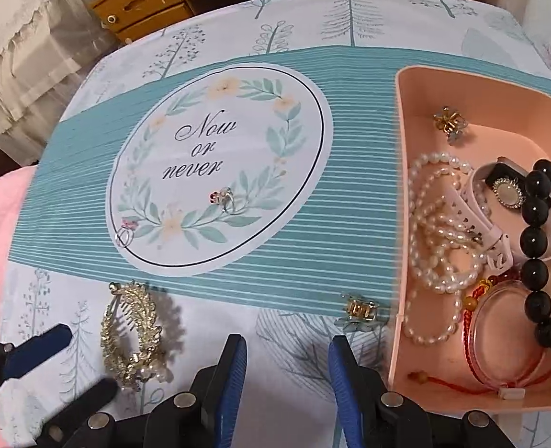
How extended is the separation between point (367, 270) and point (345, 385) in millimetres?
79

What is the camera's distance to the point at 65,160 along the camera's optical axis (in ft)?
1.003

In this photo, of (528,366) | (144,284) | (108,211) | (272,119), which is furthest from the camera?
(108,211)

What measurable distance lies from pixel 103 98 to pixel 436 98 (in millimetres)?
393

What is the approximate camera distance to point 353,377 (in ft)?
0.272

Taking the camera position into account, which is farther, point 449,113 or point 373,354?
point 449,113

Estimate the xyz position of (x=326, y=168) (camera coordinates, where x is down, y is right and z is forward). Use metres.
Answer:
(-0.036, 0.032, 0.182)

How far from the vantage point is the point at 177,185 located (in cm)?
21.4

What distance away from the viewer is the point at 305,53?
0.237 metres

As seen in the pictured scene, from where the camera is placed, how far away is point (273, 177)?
0.190m

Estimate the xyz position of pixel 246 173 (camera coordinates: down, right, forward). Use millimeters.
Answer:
(-35, -20, 198)

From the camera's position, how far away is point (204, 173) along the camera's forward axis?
0.210m

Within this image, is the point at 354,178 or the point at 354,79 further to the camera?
the point at 354,79

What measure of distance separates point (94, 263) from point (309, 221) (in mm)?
183

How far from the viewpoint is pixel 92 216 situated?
0.239 meters

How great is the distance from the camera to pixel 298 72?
0.228 m

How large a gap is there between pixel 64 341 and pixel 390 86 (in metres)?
0.291
